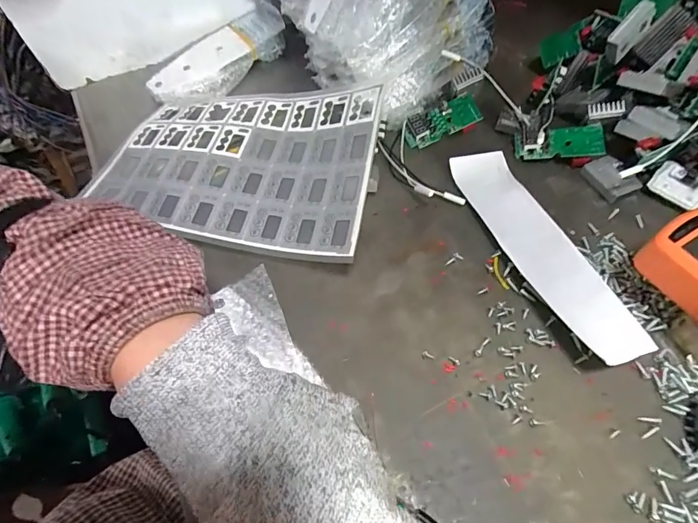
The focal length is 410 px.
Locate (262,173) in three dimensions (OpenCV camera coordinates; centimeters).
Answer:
(-8.1, -8.2, 38.0)

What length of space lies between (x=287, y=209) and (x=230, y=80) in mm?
231

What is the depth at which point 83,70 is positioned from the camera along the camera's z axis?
48.3 cm

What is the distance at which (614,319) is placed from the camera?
0.300m

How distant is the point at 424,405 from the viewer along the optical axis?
290 mm

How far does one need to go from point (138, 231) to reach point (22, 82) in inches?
17.01

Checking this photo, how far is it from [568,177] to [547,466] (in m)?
0.270

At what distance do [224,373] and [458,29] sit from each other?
1.326ft

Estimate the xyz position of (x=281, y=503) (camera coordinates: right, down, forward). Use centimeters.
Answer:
(-2.7, 9.6, 16.1)

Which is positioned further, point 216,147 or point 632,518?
point 216,147

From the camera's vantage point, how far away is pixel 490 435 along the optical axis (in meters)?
0.279

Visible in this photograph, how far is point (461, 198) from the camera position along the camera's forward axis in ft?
1.238

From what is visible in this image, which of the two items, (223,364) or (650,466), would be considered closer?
(223,364)

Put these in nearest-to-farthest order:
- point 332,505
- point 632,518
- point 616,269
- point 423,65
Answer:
point 332,505
point 632,518
point 616,269
point 423,65

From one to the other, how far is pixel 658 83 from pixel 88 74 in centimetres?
60.9

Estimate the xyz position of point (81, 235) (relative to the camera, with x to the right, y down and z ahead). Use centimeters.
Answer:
(-15.5, -1.5, 23.5)

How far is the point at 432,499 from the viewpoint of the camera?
26.0 centimetres

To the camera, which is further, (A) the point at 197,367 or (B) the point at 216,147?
(B) the point at 216,147

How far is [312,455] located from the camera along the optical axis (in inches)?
6.80

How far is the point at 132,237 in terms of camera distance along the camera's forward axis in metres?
0.254

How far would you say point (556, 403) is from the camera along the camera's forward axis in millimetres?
289

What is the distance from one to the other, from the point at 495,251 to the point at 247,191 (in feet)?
0.750

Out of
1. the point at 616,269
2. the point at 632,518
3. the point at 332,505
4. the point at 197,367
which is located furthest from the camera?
the point at 616,269
